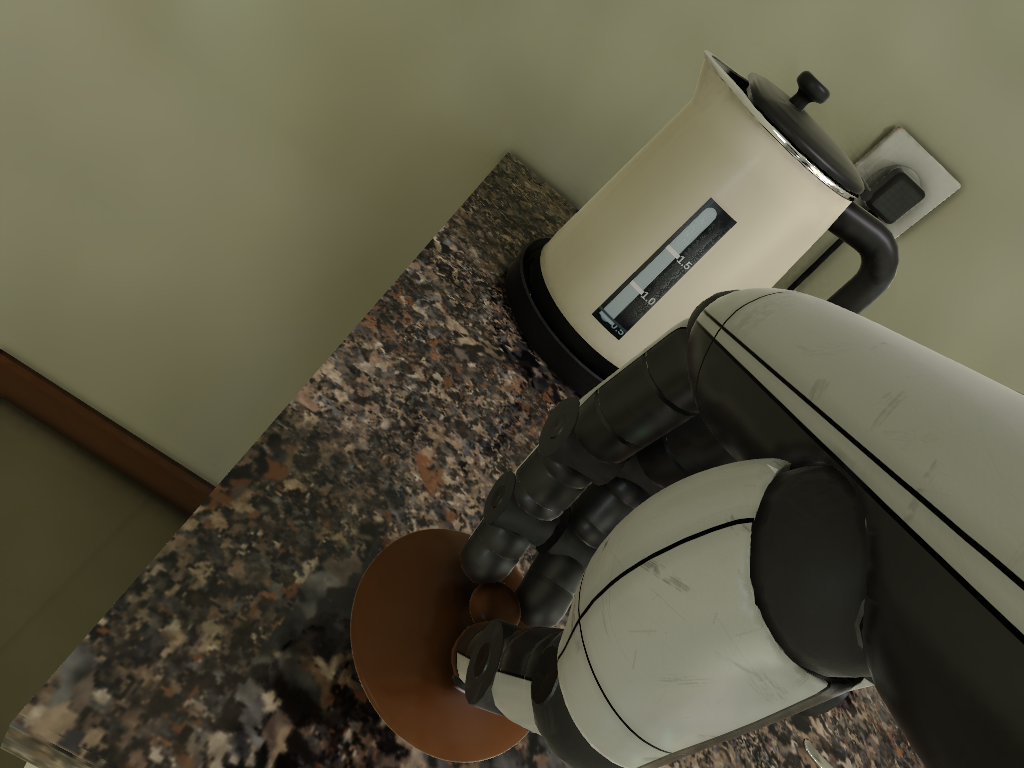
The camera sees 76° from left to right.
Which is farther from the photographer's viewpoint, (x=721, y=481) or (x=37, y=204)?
(x=37, y=204)

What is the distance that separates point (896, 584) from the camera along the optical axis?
82mm

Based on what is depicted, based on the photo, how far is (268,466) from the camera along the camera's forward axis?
30.0 centimetres

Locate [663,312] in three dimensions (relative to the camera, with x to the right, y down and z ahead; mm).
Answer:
(105, -49, 450)

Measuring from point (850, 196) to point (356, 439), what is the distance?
0.34 m

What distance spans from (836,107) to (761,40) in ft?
0.30

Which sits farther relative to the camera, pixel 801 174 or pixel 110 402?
pixel 110 402

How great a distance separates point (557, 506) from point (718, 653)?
4.72 inches

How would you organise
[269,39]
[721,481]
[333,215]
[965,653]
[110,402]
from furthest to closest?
[110,402], [333,215], [269,39], [721,481], [965,653]

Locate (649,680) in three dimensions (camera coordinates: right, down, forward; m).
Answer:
(0.023, 0.050, 0.110)

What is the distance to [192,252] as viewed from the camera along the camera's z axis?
2.846 ft

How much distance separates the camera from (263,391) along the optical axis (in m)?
0.98

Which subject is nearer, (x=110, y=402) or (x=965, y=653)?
(x=965, y=653)

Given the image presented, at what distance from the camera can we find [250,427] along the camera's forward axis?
3.404 ft

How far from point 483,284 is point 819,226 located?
0.777 feet

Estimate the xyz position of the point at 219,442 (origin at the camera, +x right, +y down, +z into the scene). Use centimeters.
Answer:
(-48.3, 9.7, 107.7)

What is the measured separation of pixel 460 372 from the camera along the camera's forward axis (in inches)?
16.63

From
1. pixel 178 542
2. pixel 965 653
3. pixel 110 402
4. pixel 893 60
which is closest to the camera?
pixel 965 653

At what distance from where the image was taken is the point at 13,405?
3.712 ft

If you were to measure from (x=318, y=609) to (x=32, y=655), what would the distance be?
3.131ft

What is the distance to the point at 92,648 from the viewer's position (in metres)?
0.22

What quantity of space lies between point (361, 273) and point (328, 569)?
58.9 cm

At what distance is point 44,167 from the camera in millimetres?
847
